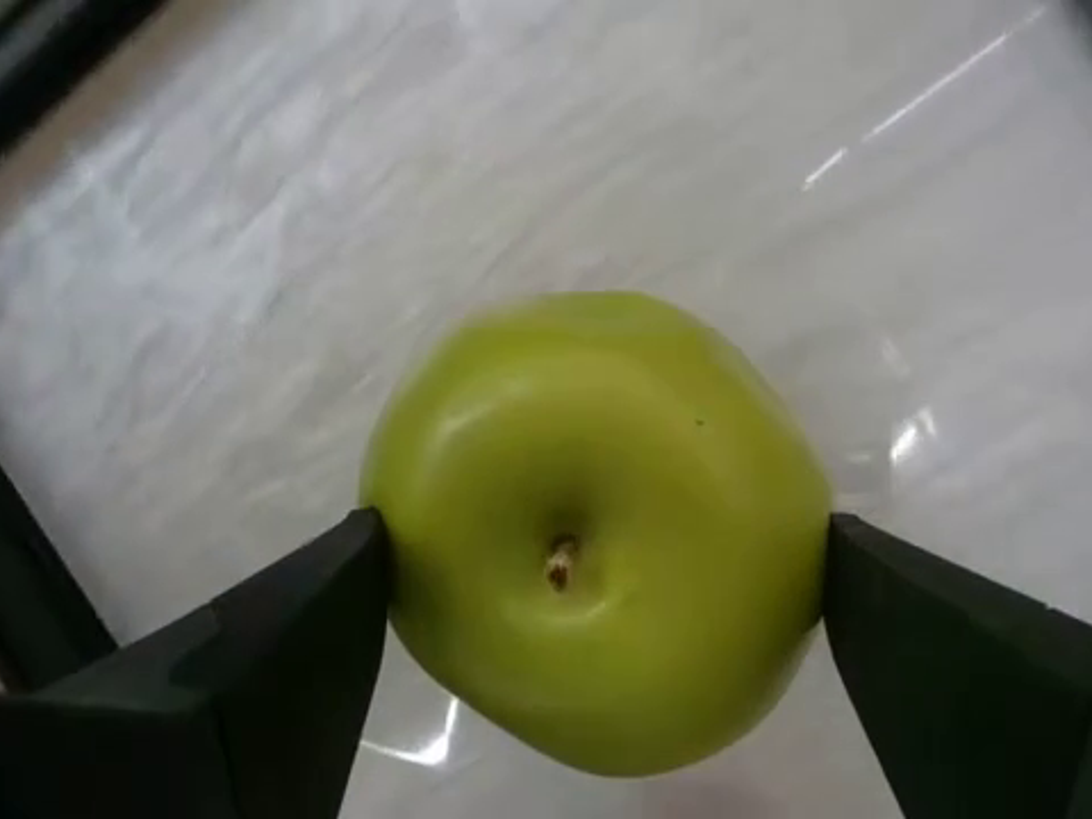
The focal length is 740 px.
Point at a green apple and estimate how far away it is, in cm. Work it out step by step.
Pixel: (597, 528)
Opposite edges: (406, 383), (794, 665)
Size in the image = sqrt((794 - 406)^2 + (665 - 383)^2) = 480 px
Physical size: about 7.0 cm
Depth = focal length * physical size / size in the image = 740 * 7.0 / 480 = 10.8 cm
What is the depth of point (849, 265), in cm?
18.7
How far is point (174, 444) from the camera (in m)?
0.228
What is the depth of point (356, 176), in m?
0.210
